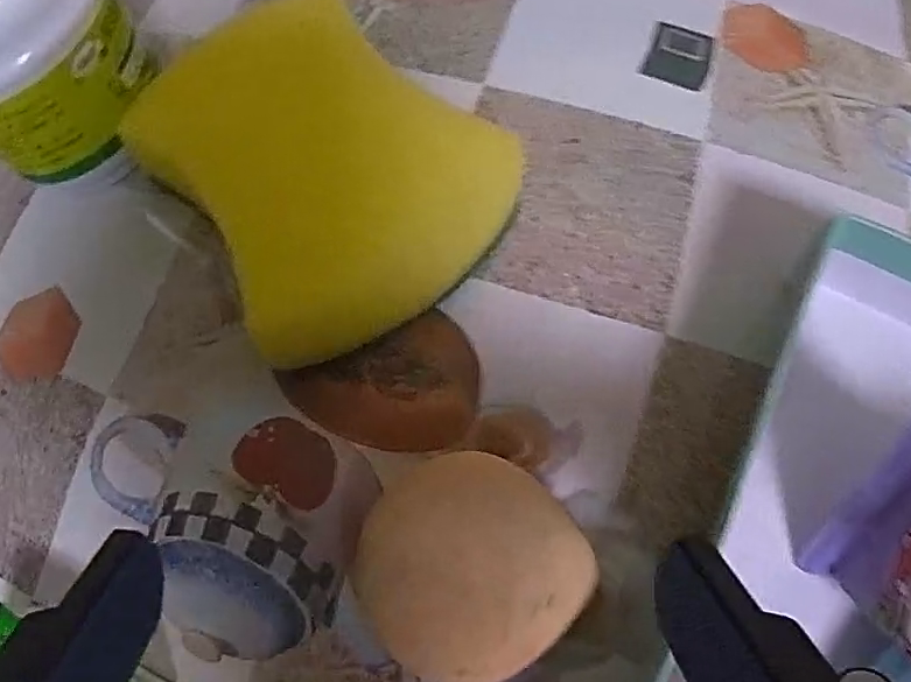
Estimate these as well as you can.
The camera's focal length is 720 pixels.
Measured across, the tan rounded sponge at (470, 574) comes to 4.8 centimeters.
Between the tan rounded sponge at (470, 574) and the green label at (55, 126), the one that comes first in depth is the tan rounded sponge.
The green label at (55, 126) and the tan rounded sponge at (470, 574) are 15.5 centimeters apart.
